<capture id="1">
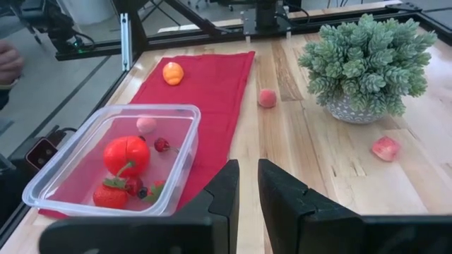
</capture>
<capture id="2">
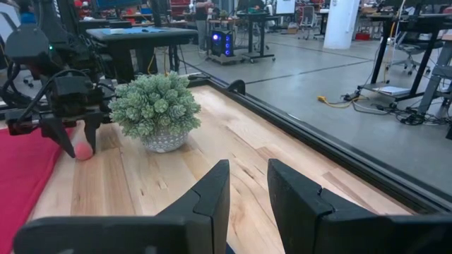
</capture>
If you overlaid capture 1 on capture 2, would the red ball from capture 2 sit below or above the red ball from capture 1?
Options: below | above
below
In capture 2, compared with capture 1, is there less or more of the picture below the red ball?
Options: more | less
less
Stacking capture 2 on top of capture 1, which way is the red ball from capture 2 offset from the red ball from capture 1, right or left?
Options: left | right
left
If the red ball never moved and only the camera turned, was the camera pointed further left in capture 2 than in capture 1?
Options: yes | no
no
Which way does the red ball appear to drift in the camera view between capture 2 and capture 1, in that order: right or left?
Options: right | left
right
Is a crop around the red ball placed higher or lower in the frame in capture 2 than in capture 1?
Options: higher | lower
lower
